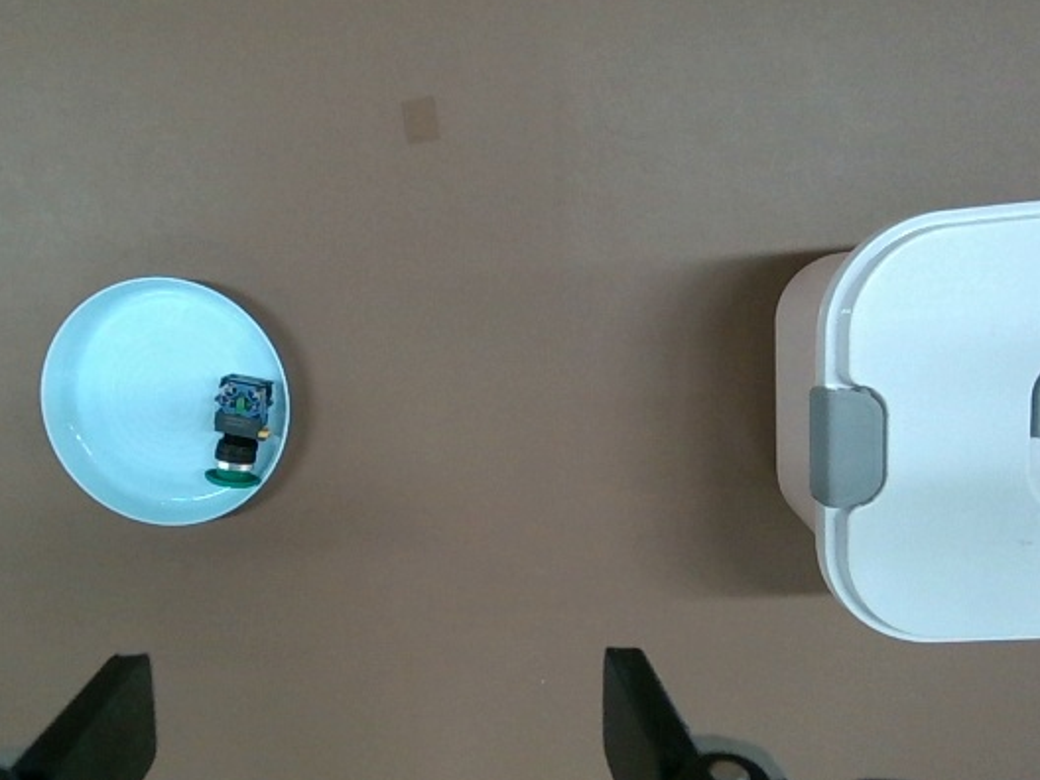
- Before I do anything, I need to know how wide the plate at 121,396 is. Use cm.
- The plate at 121,396: about 18.7 cm.
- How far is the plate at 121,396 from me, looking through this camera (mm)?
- 573 mm, roughly.
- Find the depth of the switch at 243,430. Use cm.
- Approximately 54.3 cm.
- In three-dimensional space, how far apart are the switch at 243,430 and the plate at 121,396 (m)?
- roughly 0.107 m
